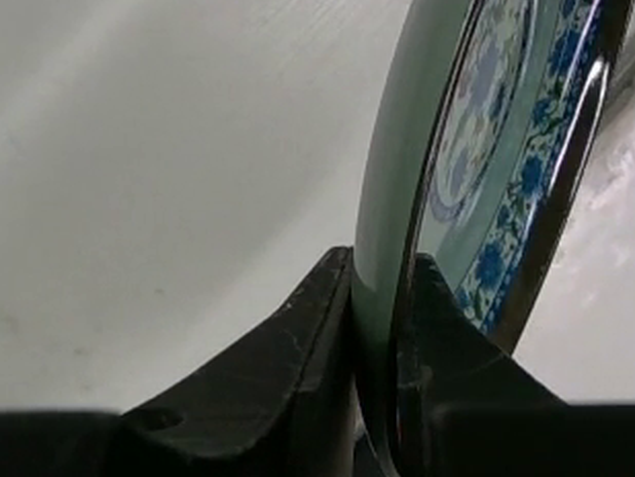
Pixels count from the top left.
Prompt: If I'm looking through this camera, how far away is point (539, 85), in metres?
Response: 0.202 m.

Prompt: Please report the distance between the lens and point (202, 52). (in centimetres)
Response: 34.9 cm.

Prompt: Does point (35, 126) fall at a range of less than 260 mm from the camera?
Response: No.

